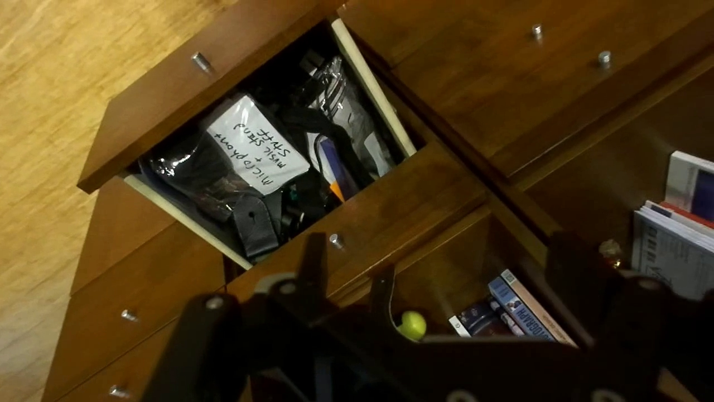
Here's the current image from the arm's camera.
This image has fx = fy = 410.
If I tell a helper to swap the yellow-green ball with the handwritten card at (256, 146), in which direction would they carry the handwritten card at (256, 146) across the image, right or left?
right

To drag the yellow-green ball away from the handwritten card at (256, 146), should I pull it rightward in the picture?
yes

